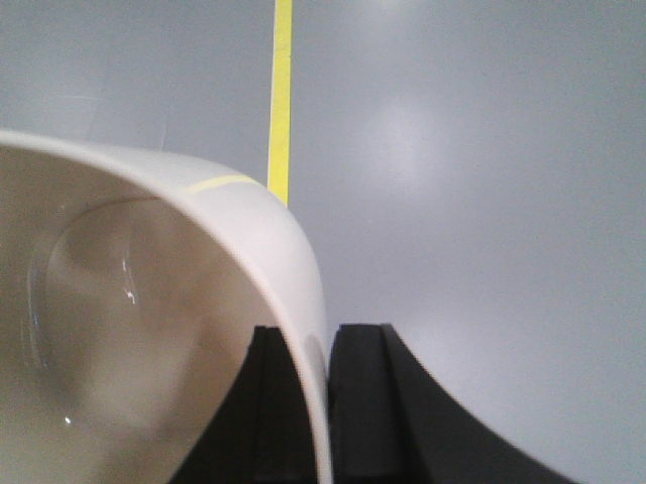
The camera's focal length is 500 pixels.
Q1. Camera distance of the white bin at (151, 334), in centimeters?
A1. Roughly 19.0 centimeters.

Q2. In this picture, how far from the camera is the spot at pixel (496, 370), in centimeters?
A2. Roughly 104.7 centimeters.

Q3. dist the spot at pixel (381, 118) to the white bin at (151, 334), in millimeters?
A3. Roughly 1421 millimeters.

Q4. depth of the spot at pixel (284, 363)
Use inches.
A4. Roughly 3.8 inches.

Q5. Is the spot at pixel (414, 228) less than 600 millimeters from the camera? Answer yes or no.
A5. No.

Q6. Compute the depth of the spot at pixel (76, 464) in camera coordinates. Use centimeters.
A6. Roughly 17.9 centimeters.

